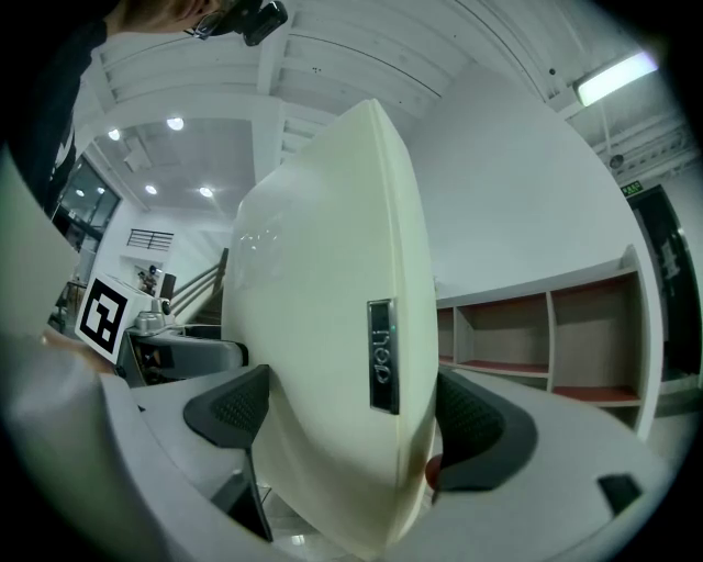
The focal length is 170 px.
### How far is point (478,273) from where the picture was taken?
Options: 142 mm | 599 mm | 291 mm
599 mm

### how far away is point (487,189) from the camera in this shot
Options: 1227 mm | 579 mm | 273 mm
579 mm

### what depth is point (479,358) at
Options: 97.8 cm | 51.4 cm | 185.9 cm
51.4 cm

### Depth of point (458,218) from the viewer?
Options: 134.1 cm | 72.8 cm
72.8 cm

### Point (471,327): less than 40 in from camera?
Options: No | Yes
Yes

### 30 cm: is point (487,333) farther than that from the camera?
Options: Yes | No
Yes

